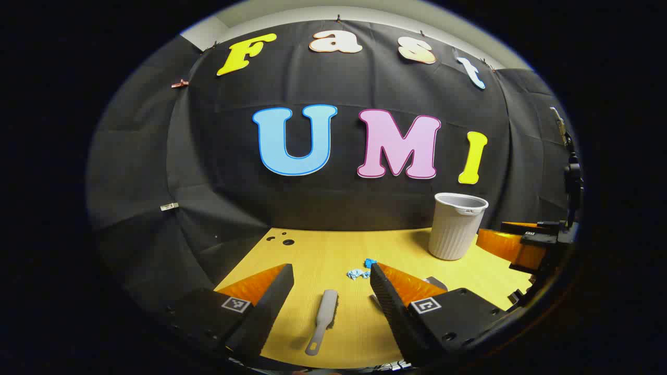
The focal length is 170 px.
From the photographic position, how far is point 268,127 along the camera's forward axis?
0.60 m

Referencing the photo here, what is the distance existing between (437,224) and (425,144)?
0.38m

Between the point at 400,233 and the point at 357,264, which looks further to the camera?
the point at 400,233

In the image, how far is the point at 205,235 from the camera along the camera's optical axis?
0.58 meters

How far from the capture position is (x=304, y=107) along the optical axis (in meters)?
0.58

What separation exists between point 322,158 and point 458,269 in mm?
745

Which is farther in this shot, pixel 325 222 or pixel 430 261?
pixel 325 222

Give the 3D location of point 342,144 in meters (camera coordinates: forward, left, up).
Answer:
(0.640, -0.037, 0.208)

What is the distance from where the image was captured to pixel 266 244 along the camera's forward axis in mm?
676

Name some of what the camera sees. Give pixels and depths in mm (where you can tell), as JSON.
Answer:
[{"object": "desktop", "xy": [333, 250], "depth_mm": 658}, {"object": "square coded tag", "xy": [235, 304]}]

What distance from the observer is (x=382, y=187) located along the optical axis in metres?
0.70

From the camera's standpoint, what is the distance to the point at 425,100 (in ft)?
1.70

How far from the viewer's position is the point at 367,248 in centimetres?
66.6

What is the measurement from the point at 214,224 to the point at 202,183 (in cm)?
23.2

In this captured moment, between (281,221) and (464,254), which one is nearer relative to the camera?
(464,254)

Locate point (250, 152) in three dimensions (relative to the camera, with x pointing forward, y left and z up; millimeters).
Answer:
(642, 354, 188)

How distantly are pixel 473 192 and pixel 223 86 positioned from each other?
55.55 inches

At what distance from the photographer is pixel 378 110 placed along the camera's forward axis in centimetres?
57.1
